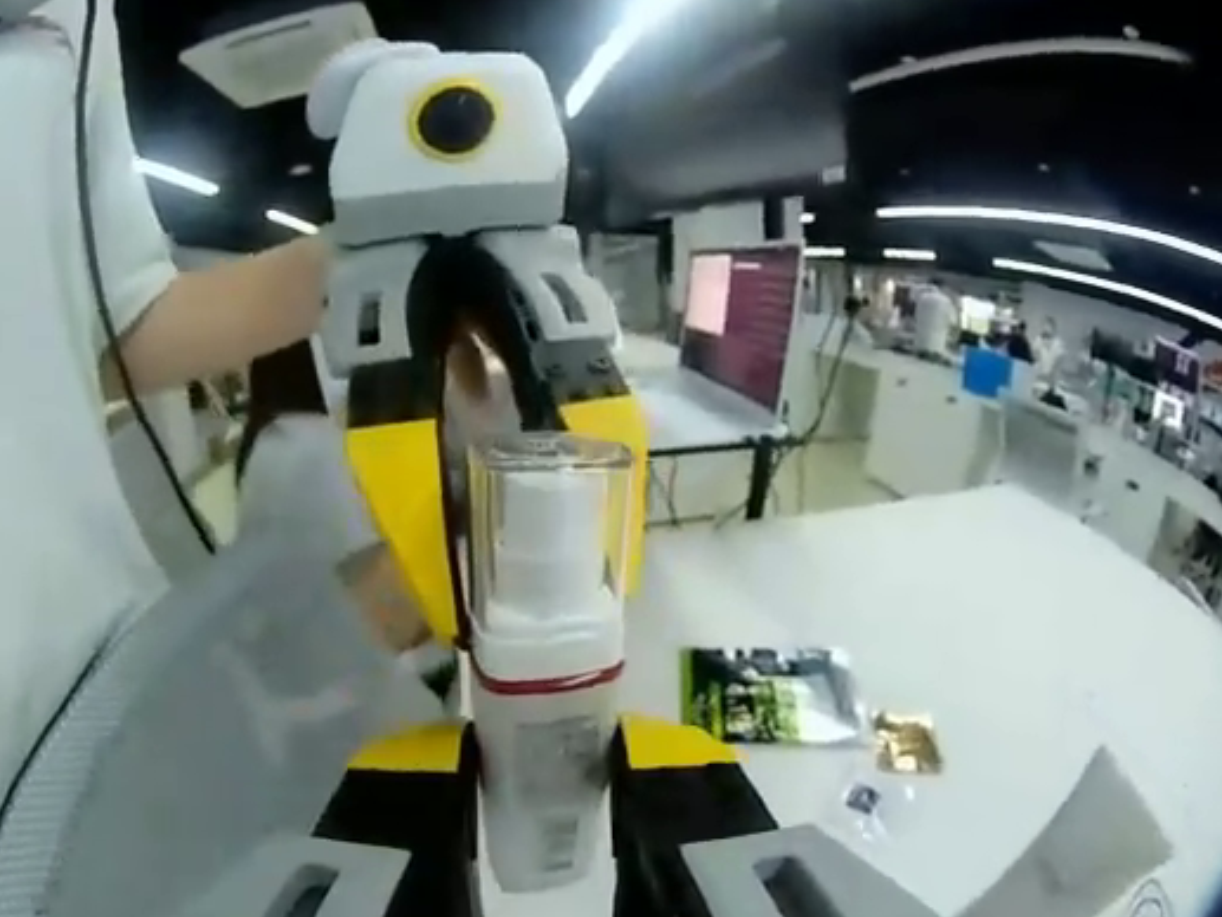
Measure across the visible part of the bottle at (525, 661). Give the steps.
Physical size ≈ 2.6 cm
Edges: (471, 661), (622, 661)
Size in the image = 622 − 471 = 151 px
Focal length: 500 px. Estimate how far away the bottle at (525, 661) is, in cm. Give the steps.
Distance from the camera = focal length × physical size ÷ size in the image = 500 × 2.6 ÷ 151 = 8.6 cm
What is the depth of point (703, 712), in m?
0.351
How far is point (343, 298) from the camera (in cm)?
13.4
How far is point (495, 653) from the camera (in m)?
0.081
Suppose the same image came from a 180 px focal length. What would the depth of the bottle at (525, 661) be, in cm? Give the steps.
Distance from the camera = focal length × physical size ÷ size in the image = 180 × 2.6 ÷ 151 = 3.1 cm
